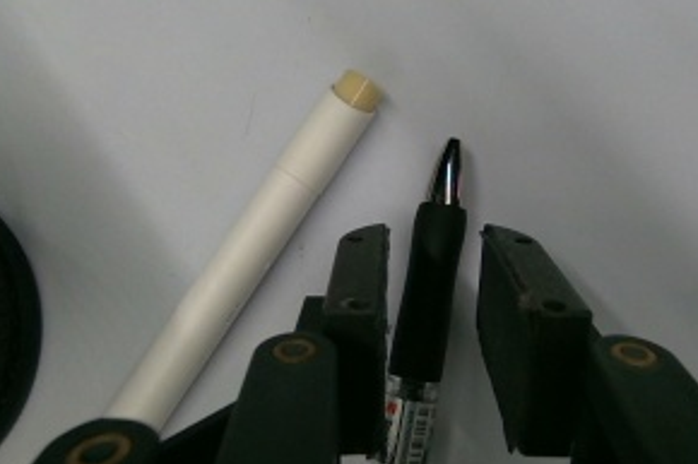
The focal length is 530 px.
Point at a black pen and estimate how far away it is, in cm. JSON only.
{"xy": [415, 349], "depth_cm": 11.3}
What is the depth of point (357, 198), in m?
0.128
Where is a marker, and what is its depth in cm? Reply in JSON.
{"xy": [323, 140], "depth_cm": 12.0}
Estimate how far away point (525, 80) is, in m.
0.129
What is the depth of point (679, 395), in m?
0.060
